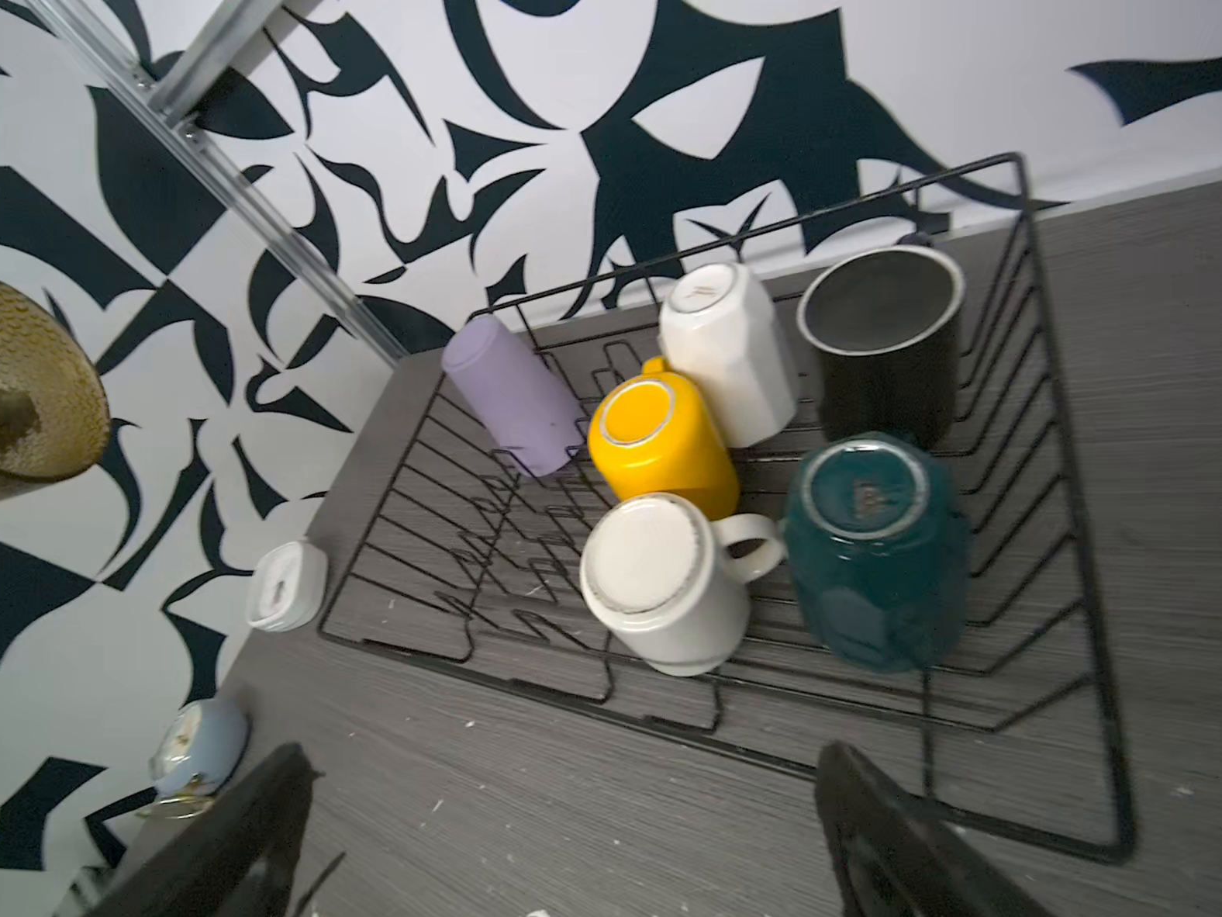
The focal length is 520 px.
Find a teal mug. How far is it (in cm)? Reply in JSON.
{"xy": [875, 534], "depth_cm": 21.0}
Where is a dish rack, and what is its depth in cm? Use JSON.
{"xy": [995, 731], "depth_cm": 26.3}
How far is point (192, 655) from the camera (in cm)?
68.5
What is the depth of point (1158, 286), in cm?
33.6
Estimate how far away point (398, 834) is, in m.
0.410
